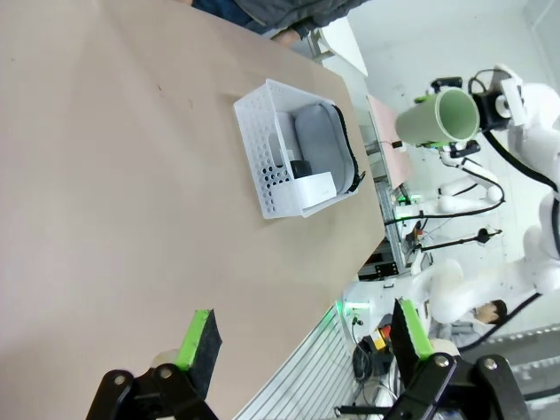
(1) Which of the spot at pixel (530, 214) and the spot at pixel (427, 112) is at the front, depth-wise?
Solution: The spot at pixel (427, 112)
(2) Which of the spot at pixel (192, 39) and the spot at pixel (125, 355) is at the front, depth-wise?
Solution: The spot at pixel (125, 355)
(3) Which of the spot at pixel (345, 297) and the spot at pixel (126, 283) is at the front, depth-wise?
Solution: The spot at pixel (126, 283)
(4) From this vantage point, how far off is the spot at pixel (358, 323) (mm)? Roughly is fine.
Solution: About 987 millimetres
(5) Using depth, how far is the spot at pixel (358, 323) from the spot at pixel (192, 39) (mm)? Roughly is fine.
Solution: About 928 millimetres
